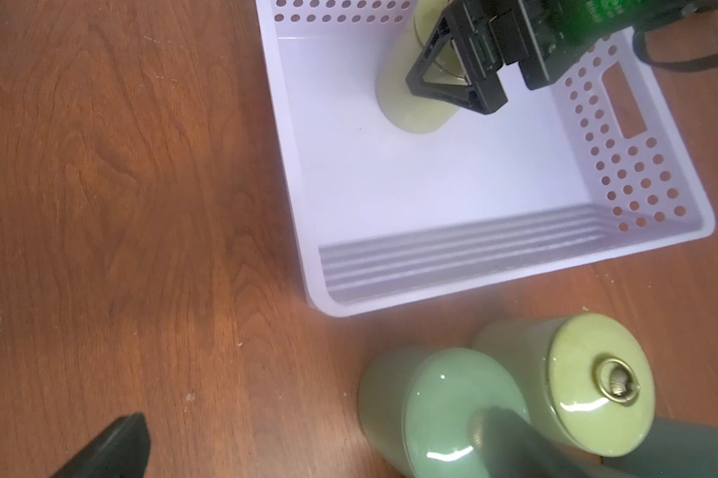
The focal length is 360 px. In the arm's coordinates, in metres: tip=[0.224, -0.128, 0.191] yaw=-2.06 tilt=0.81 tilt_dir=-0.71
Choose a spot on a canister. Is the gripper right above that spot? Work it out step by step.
Canister: pixel (394, 79)
Spot straight below the gripper: (264, 370)
Offset right in the picture ≈ 0.101 m
Offset up in the picture ≈ 0.223 m
Picture right, in the arm's axes = (cos(yaw), sin(yaw)) = (cos(-2.06), sin(-2.06)) = (-0.470, -0.883)
Picture up, in the arm's axes = (-sin(yaw), cos(yaw)) = (0.883, -0.470)
Move = offset right * picture right + offset up * picture up = 0.101 * (-0.470, -0.883) + 0.223 * (0.883, -0.470) = (0.149, -0.194) m
Target = tip + move = (0.224, -0.128) + (0.149, -0.194) = (0.373, -0.322) m
Length of the move = sqrt(0.149^2 + (-0.194)^2) = 0.245 m
Lined up (within 0.02 m)? 0.245 >= 0.02, so no
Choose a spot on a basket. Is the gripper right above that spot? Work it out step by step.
Basket: pixel (465, 245)
Spot straight below the gripper: (264, 370)
Offset right in the picture ≈ 0.175 m
Offset up in the picture ≈ 0.094 m
Picture right, in the arm's axes = (cos(yaw), sin(yaw)) = (cos(-2.06), sin(-2.06)) = (-0.470, -0.883)
Picture up, in the arm's axes = (-sin(yaw), cos(yaw)) = (0.883, -0.470)
Move = offset right * picture right + offset up * picture up = 0.175 * (-0.470, -0.883) + 0.094 * (0.883, -0.470) = (0.001, -0.199) m
Target = tip + move = (0.224, -0.128) + (0.001, -0.199) = (0.225, -0.327) m
Length of the move = sqrt(0.001^2 + (-0.199)^2) = 0.199 m
Lined up (within 0.02 m)? 0.199 >= 0.02, so no
